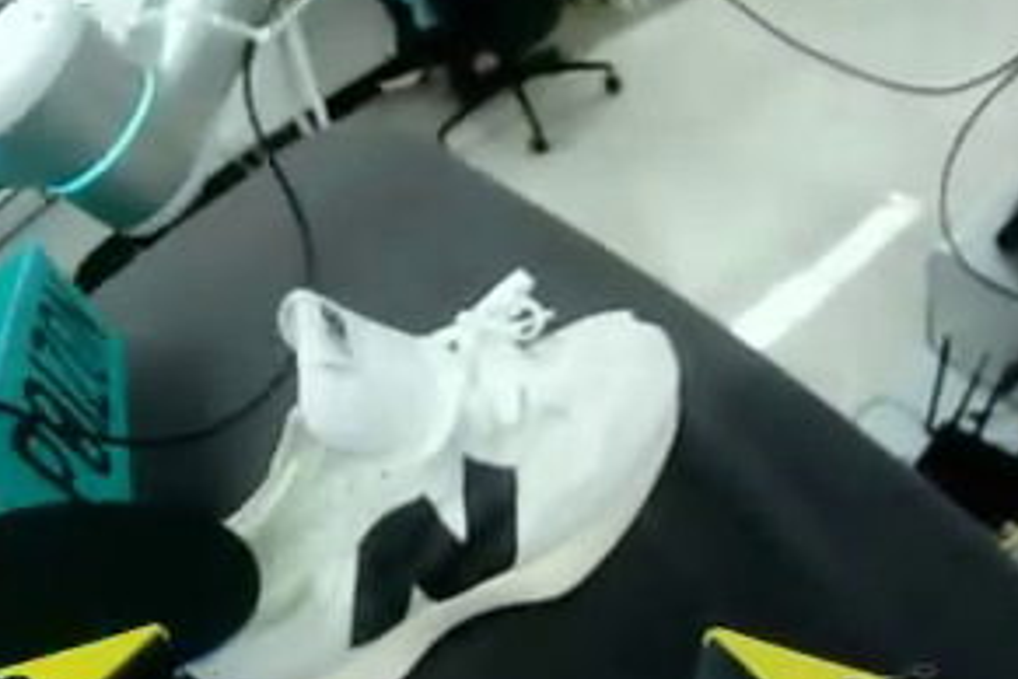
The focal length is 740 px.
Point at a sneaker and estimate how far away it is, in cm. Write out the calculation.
Position in the image: (456, 477)
Edges: (272, 475), (604, 559)
Size in the image = √((604 − 272)² + (559 − 475)²) = 342 px
Physical size ≈ 16.3 cm
Distance = focal length × physical size ÷ size in the image = 740 × 16.3 ÷ 342 = 35.3 cm
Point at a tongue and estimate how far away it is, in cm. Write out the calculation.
Position in the image: (379, 393)
Edges: (333, 447), (382, 328)
Size in the image = √((382 − 333)² + (447 − 328)²) = 129 px
Physical size ≈ 5.5 cm
Distance = focal length × physical size ÷ size in the image = 740 × 5.5 ÷ 129 = 31.6 cm
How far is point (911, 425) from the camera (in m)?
0.95
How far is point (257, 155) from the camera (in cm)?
321.6
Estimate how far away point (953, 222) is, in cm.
134.1
